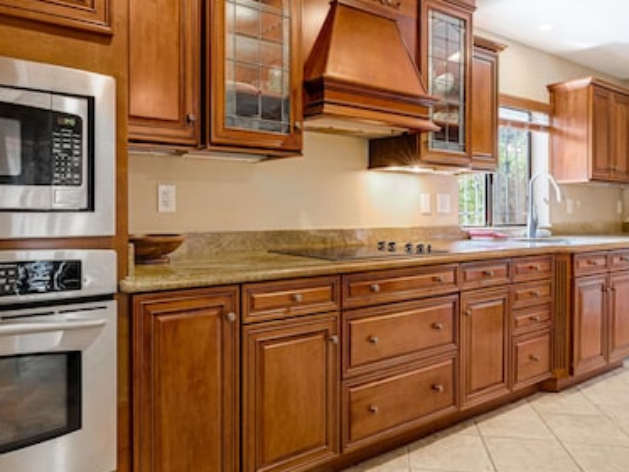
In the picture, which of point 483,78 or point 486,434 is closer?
point 486,434

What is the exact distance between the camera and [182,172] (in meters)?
2.34

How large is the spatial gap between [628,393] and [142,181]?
10.7ft

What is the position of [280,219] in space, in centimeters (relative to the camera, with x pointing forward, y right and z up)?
(270, -19, 9)

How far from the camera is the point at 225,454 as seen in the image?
1846 mm

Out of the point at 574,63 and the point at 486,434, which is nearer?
the point at 486,434

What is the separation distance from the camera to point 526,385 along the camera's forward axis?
3.07m

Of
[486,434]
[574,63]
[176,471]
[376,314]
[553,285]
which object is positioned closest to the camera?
[176,471]

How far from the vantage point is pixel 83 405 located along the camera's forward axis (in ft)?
5.02

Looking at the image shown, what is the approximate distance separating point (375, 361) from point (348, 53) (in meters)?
1.45

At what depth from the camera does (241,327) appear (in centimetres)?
185

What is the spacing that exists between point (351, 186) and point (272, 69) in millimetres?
1005

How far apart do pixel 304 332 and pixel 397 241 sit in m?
1.40

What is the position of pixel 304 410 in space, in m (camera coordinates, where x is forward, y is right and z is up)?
(2.05, -0.04, -0.70)

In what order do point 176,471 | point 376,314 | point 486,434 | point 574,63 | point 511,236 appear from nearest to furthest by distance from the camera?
1. point 176,471
2. point 376,314
3. point 486,434
4. point 511,236
5. point 574,63

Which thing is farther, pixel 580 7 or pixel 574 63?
pixel 574 63

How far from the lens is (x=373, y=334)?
7.43ft

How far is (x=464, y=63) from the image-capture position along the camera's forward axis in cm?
305

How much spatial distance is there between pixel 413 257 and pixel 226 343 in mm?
1037

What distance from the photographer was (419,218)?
3419 mm

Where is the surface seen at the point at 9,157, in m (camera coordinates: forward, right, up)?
(1.39, -0.88, 0.23)

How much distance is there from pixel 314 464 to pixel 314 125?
1.61m

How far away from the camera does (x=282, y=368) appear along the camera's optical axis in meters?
1.97
